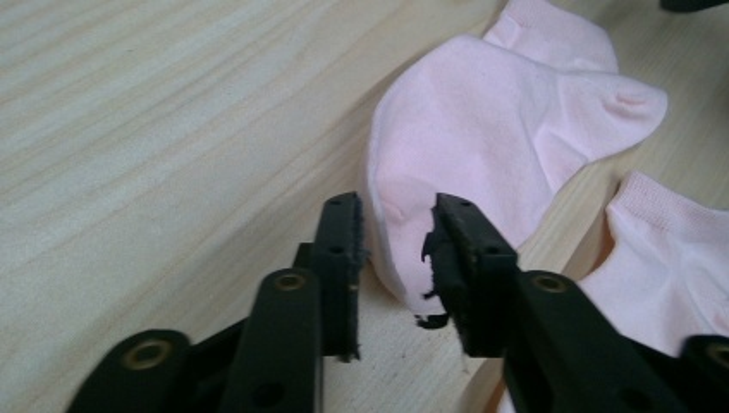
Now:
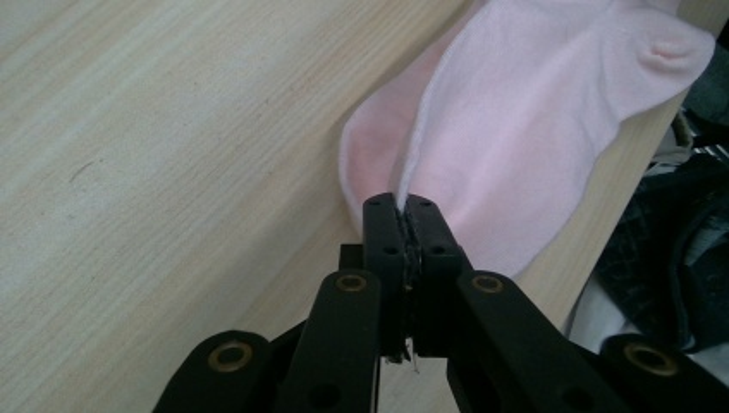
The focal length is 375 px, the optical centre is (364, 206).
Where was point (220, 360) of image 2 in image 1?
on the gripper
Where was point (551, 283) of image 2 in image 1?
out of view
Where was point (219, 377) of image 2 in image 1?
on the gripper
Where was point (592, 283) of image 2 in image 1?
out of view
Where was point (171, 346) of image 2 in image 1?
out of view
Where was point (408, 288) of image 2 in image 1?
on the gripper
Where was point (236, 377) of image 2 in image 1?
on the gripper
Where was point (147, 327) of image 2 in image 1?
out of view
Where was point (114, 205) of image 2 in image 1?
out of view
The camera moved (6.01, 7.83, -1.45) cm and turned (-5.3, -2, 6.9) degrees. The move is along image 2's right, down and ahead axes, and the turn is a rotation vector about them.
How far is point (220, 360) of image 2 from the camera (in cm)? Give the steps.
Same point in image 1: it moves with the camera, so can't triangulate
Depth by eye ≈ 5.6 cm
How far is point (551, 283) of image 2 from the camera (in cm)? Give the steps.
Same point in image 1: out of view, so can't triangulate
Depth by eye ≈ 16.3 cm
